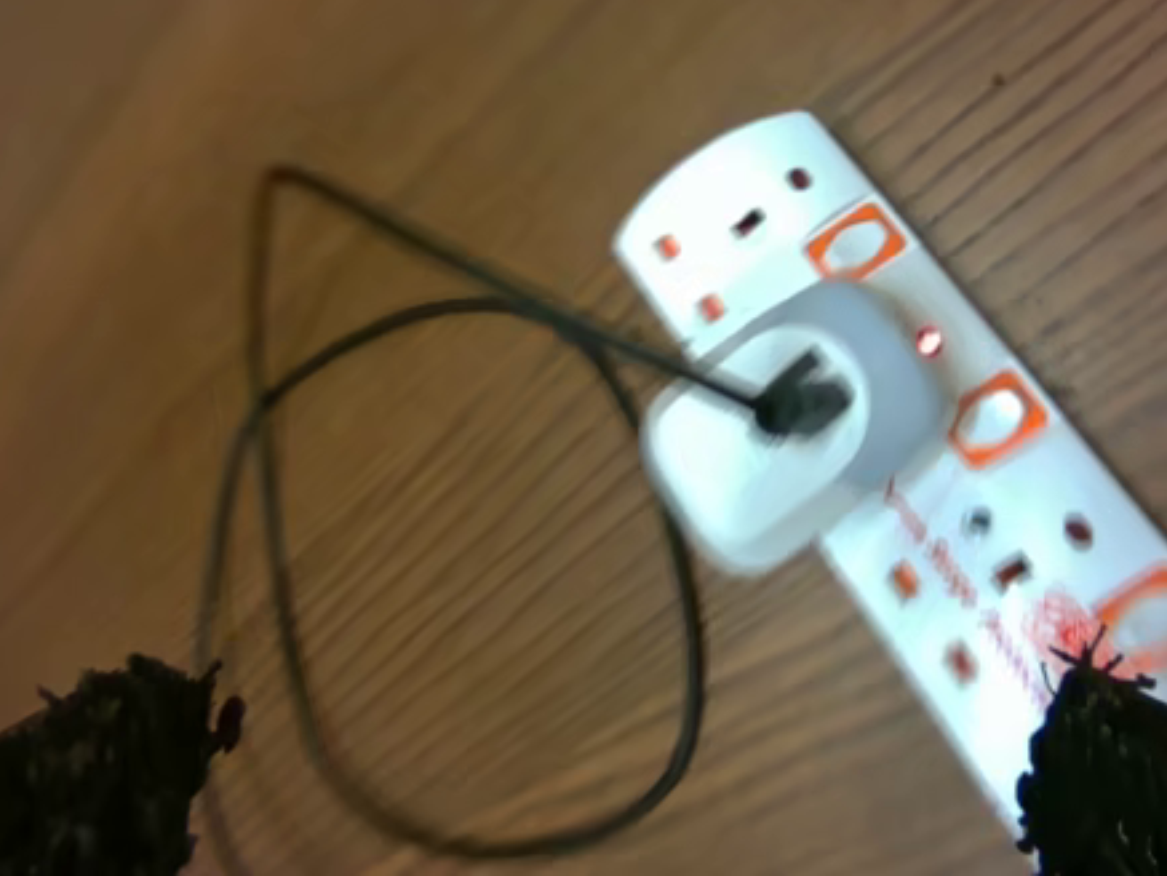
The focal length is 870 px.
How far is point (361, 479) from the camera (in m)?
0.34
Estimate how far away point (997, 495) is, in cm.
20.1
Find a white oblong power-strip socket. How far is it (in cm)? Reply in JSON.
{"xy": [1002, 556], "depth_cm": 19.9}
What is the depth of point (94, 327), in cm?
42.8
